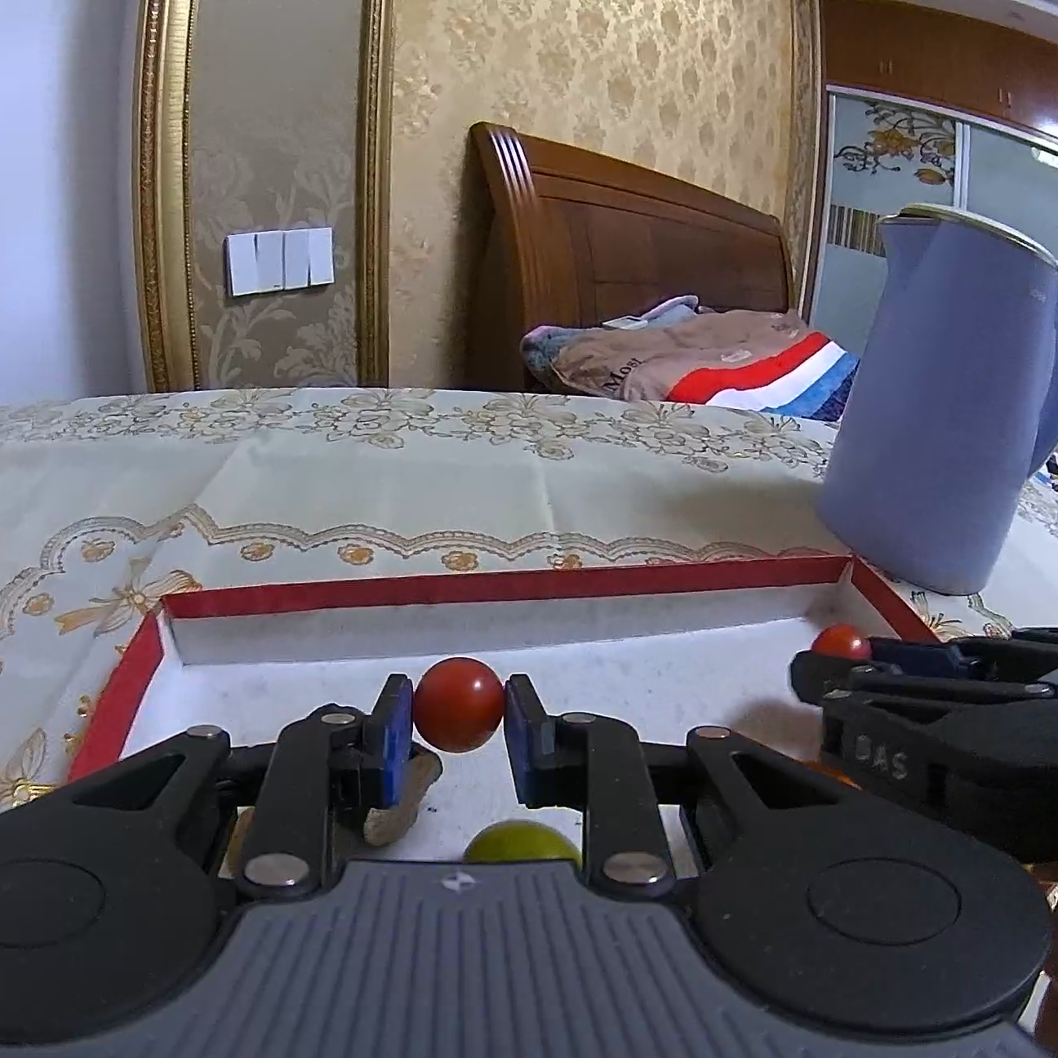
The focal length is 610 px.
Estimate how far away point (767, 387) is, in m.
1.122
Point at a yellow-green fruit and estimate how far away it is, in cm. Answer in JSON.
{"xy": [505, 842], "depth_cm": 14.2}
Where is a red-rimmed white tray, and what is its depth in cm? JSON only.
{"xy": [669, 650], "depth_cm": 24.9}
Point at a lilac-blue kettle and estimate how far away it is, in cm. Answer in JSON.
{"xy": [963, 396], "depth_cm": 26.0}
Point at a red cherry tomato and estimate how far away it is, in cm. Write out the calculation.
Pixel: (460, 694)
Edges: (458, 657), (458, 752)
Span in the image = 752 − 657 = 95 px
Real span ≈ 2.3 cm
Depth = focal length × real span ÷ span in the image = 610 × 2.3 ÷ 95 = 14.8 cm
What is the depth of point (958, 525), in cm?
28.4
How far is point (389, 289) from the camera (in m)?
1.016
